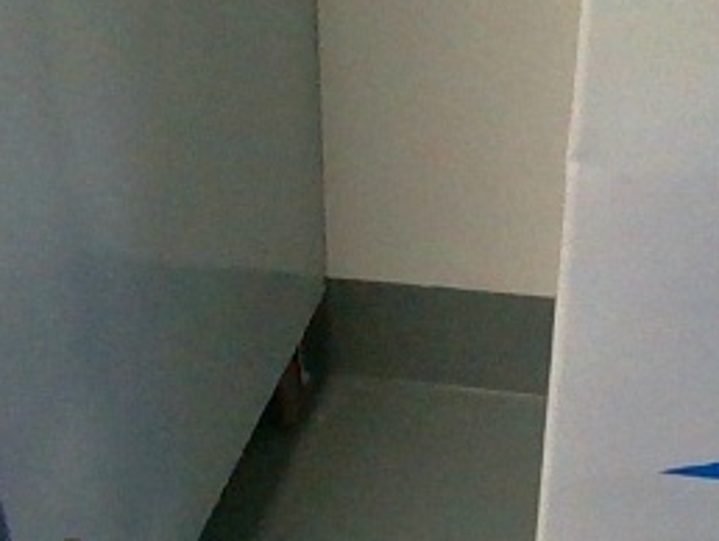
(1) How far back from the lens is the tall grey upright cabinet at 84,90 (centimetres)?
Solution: Looks like 50.6 cm.
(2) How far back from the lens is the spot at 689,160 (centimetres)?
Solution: Looks like 23.3 cm.
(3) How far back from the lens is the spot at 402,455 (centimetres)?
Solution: Looks like 93.5 cm.
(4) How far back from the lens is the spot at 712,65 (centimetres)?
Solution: Looks like 22.3 cm.
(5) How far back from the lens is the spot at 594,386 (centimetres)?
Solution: Looks like 26.6 cm.
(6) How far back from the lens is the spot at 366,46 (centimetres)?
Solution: Looks like 86.6 cm.
